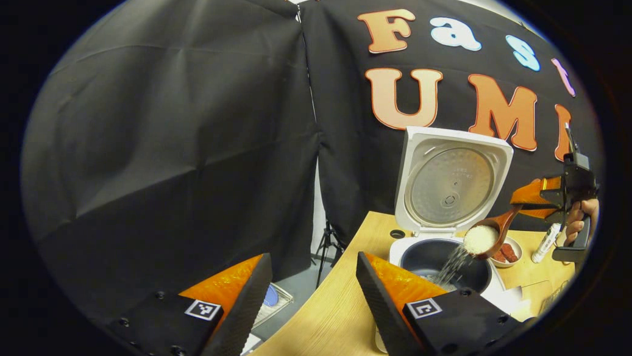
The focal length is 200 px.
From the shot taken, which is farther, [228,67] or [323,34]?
[323,34]

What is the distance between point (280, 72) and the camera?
0.70m

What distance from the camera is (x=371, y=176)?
0.97 metres

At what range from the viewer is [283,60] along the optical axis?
706mm

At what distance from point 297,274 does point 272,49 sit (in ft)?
5.34

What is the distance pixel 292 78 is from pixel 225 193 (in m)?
0.64

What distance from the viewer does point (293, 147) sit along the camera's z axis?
33.93 inches

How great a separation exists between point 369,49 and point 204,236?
110.9 cm

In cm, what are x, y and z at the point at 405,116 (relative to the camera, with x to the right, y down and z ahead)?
(39.3, -30.7, 75.1)

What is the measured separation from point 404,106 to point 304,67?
0.55m

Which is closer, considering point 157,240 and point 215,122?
point 157,240

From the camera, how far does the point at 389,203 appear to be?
94.0 cm

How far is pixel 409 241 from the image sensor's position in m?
0.38

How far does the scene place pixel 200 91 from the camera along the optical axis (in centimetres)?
41.0

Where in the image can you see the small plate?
(511, 253)

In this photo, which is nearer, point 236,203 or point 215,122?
point 215,122

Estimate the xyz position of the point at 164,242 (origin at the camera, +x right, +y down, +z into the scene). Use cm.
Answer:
(-38.1, 18.4, 35.8)

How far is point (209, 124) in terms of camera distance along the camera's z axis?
0.46 meters
